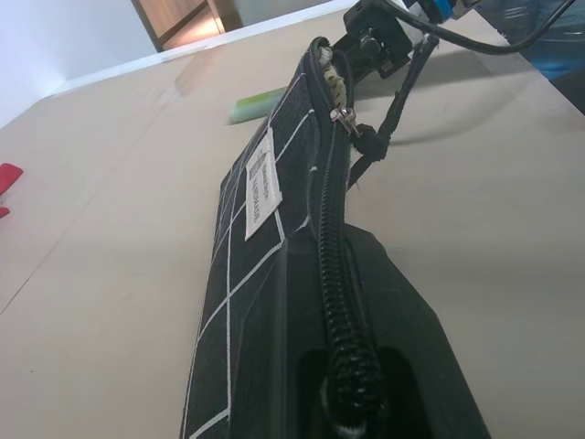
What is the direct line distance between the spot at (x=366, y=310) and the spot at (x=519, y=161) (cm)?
Approx. 19.4 cm.
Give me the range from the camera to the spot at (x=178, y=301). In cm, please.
Approx. 20.4 cm.
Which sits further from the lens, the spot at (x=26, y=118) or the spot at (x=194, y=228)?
The spot at (x=26, y=118).
